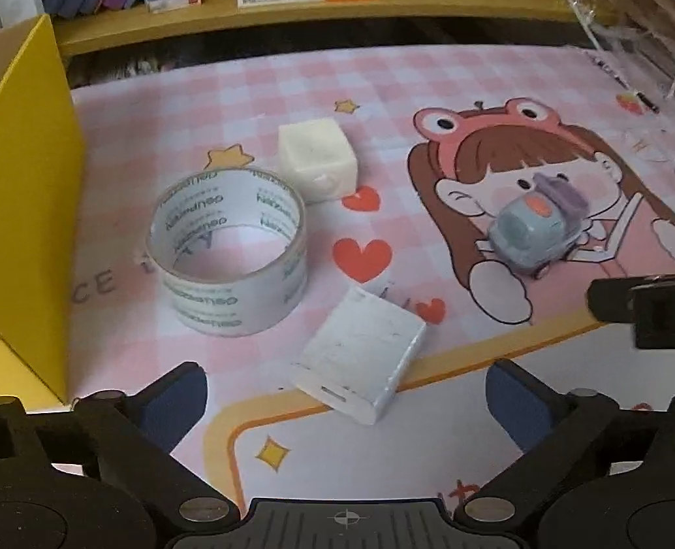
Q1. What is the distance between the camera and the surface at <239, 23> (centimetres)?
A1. Approx. 42.0cm

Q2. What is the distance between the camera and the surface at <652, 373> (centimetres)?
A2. Approx. 23.1cm

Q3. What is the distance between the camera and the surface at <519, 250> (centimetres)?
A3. Approx. 25.7cm

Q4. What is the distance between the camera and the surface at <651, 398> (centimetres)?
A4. Approx. 22.2cm

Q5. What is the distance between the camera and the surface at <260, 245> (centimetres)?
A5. Approx. 28.3cm

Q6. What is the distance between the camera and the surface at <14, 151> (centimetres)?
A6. Approx. 19.4cm

